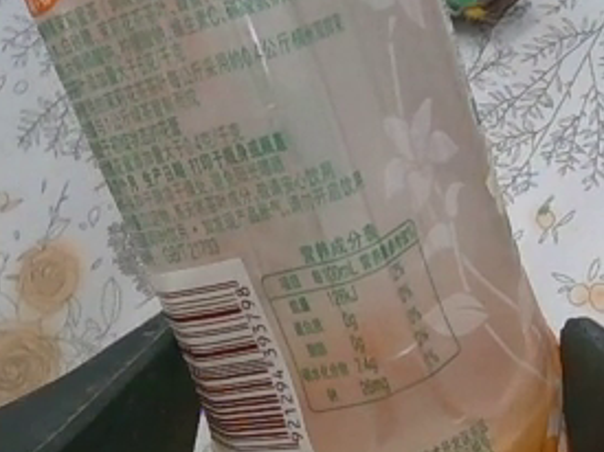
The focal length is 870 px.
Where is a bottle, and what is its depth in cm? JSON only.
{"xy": [297, 200], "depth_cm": 10.9}
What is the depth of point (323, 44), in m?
0.106
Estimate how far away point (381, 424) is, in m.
0.117
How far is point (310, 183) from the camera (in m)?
0.109
